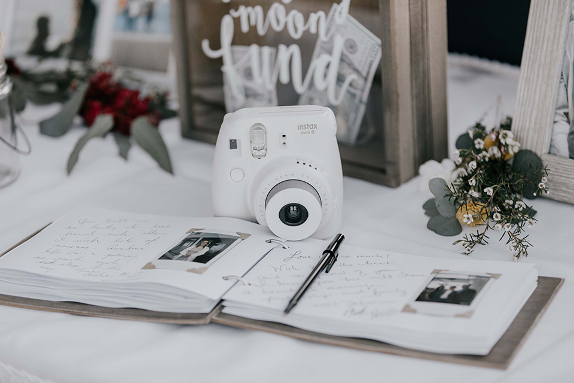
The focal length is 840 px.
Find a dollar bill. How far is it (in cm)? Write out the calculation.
Position in the image: (349, 65)
Edge pixels: (343, 143), (353, 17)
Span in pixels = √((353 − 343)² + (143 − 17)²) = 126 px
Actual span ≈ 13.2 cm
Depth = focal length × actual span / span in pixels = 840 × 13.2 / 126 = 88.0 cm
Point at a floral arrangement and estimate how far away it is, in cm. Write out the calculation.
Position in the image: (97, 106)
Edge pixels: (8, 73), (158, 125)
Span in pixels = √((158 − 8)² + (125 − 73)²) = 159 px
Actual span ≈ 20.4 cm
Depth = focal length × actual span / span in pixels = 840 × 20.4 / 159 = 107.8 cm
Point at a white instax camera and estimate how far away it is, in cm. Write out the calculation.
Position in the image: (280, 170)
Edge pixels: (226, 115), (336, 230)
Span in pixels = √((336 − 226)² + (230 − 115)²) = 159 px
Actual span ≈ 14.3 cm
Depth = focal length × actual span / span in pixels = 840 × 14.3 / 159 = 75.5 cm
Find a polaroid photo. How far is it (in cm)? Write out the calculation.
Position in the image: (197, 251)
Edge pixels: (144, 268), (243, 234)
Span in pixels = √((243 − 144)² + (268 − 234)²) = 105 px
Actual span ≈ 9.0 cm
Depth = focal length × actual span / span in pixels = 840 × 9.0 / 105 = 72.0 cm
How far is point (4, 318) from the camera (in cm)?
68.8
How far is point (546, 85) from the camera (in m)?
0.79
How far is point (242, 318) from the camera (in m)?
0.66
